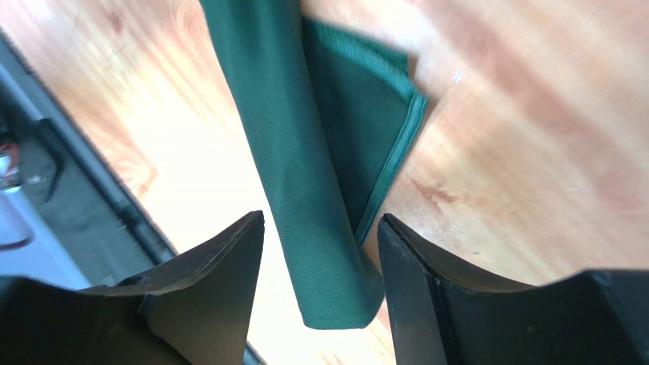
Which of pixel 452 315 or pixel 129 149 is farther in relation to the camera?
pixel 129 149

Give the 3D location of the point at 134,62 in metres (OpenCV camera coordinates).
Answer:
(-0.144, -0.092, 0.251)

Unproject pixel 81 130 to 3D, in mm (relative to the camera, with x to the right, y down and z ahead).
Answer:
(-234, -50, 317)

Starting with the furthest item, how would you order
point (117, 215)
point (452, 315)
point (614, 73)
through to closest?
point (117, 215) > point (614, 73) > point (452, 315)

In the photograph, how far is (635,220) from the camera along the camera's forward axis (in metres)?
0.137

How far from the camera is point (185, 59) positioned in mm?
227

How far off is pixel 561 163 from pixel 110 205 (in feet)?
1.185

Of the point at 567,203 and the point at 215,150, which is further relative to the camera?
the point at 215,150

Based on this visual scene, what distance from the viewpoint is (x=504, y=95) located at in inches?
5.79

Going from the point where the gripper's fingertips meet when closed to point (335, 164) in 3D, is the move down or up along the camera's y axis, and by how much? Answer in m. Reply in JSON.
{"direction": "up", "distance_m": 0.027}

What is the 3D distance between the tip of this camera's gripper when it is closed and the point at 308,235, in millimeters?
24

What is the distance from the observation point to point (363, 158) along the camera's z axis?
0.185 meters

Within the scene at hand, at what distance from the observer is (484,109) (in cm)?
15.2

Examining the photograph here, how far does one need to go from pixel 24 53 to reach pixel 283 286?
340mm

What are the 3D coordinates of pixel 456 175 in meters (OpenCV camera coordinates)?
(0.069, -0.003, 0.166)

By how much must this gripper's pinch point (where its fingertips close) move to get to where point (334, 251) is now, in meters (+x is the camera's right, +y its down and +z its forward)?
(0.008, 0.019, 0.019)

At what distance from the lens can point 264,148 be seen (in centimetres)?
17.5

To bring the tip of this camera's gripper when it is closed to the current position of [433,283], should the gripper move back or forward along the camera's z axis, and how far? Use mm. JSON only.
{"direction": "back", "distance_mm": 76}

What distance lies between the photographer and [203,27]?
0.698 ft

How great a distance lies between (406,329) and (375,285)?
87mm

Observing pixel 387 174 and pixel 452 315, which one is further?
pixel 387 174

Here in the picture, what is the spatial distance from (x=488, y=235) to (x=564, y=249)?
0.106 ft

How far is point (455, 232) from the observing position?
0.568ft

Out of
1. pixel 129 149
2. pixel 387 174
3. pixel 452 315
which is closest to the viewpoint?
pixel 452 315

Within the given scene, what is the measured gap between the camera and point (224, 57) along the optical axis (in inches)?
6.98

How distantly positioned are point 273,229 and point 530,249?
15.4 cm
